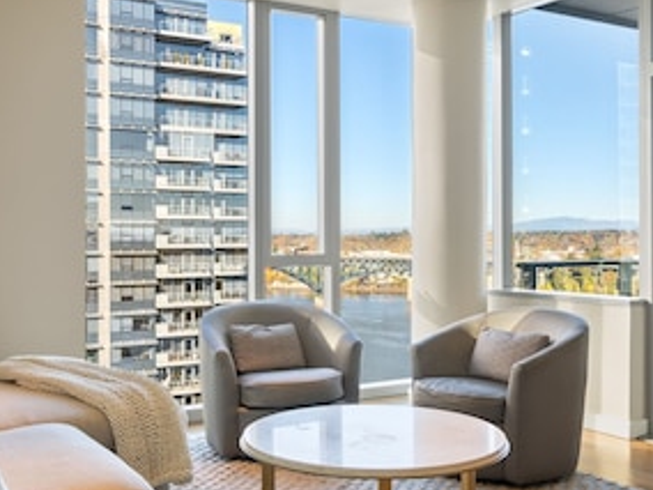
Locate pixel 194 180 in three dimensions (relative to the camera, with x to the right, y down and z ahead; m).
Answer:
(-0.85, -0.41, 5.30)

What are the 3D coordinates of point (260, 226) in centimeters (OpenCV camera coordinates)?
(-43, -12, 544)

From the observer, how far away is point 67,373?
358 centimetres

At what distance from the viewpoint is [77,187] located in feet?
15.0

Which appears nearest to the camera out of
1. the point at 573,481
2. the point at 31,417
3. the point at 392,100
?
the point at 31,417

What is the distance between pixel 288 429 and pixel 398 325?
292 centimetres

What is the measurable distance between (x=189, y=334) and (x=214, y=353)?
1.13 m

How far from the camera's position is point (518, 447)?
3.79 meters

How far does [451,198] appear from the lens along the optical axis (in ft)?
17.9

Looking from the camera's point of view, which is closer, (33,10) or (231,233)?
(33,10)

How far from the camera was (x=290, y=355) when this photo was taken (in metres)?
4.60

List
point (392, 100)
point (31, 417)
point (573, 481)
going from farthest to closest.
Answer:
point (392, 100)
point (573, 481)
point (31, 417)

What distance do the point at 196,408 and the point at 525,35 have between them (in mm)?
3350

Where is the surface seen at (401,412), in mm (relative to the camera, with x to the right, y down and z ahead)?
(300, 683, 3411)

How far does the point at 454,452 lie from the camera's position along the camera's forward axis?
281 centimetres

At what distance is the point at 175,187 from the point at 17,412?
2307 millimetres

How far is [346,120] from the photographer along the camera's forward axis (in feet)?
19.1

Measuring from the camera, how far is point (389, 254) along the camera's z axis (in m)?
5.96

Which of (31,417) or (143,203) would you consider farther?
(143,203)

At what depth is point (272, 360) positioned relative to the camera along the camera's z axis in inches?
178

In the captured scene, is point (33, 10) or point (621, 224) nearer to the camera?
point (33, 10)

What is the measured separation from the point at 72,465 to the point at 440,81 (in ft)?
12.3

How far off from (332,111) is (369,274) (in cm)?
117
